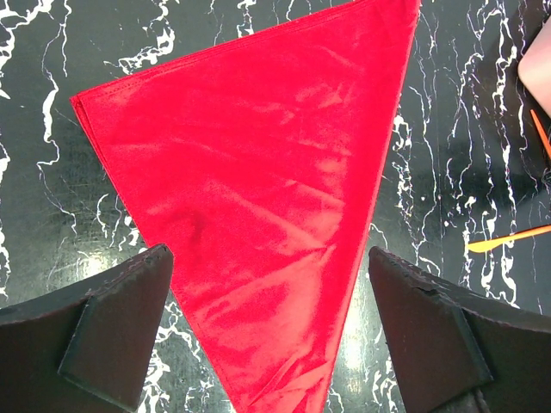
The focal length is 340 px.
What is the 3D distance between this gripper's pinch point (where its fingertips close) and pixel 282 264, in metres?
0.214

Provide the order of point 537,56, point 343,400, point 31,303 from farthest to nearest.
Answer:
point 537,56 → point 343,400 → point 31,303

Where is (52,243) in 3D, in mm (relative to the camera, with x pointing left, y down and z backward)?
(197, 29, -292)

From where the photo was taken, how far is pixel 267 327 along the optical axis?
0.349 metres

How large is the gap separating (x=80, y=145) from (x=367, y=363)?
378 mm

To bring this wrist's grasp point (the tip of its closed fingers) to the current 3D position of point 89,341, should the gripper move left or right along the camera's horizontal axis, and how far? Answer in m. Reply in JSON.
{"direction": "left", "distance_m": 0.043}

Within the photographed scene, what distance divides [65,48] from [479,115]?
50.8cm

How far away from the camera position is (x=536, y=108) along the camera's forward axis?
1.674 feet

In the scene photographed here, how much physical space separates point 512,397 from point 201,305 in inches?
11.62

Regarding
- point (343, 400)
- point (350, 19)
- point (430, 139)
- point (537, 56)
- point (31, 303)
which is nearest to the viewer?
point (31, 303)

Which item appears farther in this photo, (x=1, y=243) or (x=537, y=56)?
(x=537, y=56)

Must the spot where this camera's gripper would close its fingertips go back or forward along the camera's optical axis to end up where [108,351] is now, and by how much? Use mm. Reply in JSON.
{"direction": "back", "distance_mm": 59}

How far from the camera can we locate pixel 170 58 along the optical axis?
33.6 cm

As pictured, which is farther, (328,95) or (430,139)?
(430,139)

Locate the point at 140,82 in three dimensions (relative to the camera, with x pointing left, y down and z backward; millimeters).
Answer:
(132, -124, -324)

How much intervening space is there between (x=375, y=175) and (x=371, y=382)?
0.791 ft

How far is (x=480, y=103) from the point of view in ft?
1.551

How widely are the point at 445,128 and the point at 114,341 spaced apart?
470mm

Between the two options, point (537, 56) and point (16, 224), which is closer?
point (16, 224)

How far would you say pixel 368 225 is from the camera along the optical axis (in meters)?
0.392

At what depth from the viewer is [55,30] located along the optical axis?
30.4cm

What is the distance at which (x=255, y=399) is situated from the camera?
33.9cm

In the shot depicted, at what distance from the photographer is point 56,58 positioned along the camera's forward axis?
0.994 feet

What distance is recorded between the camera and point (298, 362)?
357mm

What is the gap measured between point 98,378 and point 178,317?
250mm

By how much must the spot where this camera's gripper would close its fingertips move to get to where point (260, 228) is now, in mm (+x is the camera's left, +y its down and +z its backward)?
(15, 0, -204)

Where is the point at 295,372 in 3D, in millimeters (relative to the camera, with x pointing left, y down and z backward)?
(-20, 173, -356)
